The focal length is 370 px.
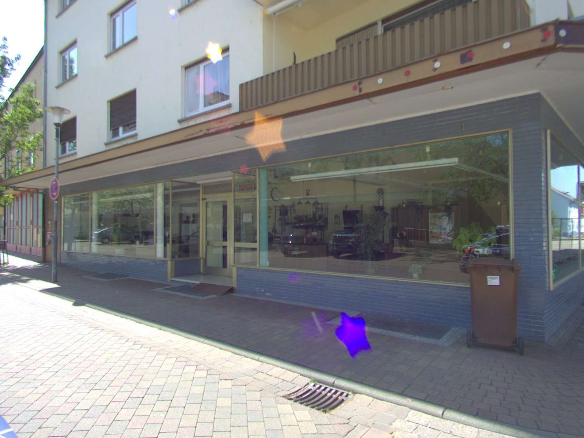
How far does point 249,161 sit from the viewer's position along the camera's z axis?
25.5 feet

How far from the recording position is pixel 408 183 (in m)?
10.1

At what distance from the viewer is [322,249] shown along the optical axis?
10.1 meters

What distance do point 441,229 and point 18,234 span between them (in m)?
23.2

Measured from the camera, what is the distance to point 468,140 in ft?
18.3

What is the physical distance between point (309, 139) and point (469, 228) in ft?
10.3

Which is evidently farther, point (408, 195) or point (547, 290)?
point (408, 195)

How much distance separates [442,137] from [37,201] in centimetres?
1945

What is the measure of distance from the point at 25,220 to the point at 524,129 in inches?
910

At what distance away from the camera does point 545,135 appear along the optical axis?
4.93 metres

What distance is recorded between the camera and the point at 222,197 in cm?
983

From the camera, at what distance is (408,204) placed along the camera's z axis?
11.6m

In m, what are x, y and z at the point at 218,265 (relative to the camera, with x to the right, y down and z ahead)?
(-2.16, 1.33, 10.56)

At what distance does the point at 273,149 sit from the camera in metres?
7.42

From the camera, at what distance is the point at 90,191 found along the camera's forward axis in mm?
12162

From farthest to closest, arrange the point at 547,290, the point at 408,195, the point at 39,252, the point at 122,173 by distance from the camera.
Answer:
the point at 39,252
the point at 408,195
the point at 122,173
the point at 547,290

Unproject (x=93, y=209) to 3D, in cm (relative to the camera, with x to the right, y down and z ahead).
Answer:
(-690, -31, 1224)

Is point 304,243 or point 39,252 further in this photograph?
point 39,252

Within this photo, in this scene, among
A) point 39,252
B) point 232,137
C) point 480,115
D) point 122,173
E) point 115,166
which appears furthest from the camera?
point 39,252

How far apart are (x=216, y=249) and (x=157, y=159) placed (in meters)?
3.01

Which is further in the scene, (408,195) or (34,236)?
(34,236)

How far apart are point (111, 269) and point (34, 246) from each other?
10.2 metres

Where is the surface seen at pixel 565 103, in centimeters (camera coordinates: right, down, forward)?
(392, -162, 555)
